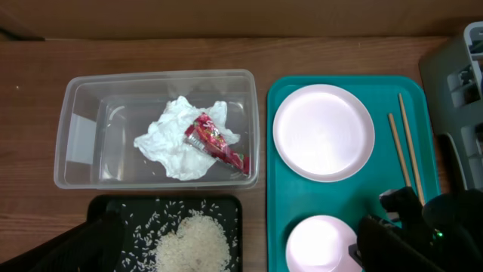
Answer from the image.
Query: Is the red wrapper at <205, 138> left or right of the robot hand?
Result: left
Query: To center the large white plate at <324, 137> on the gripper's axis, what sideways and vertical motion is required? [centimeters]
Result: right by 15.8 centimeters; down by 13.6 centimeters
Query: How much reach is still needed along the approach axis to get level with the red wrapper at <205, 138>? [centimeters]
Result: 31.1 centimeters
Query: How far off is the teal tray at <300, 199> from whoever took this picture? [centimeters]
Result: 44.9 centimeters
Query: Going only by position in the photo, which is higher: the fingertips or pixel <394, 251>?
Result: the fingertips
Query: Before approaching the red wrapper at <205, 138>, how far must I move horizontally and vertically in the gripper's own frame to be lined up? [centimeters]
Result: left by 6.4 centimeters; down by 11.9 centimeters
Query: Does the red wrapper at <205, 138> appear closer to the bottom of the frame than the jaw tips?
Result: no
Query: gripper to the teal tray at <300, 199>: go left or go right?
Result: right
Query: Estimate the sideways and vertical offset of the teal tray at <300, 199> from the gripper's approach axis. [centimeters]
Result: right by 10.7 centimeters; down by 22.8 centimeters
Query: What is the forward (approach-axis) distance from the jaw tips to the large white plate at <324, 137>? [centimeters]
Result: 35.2 centimeters
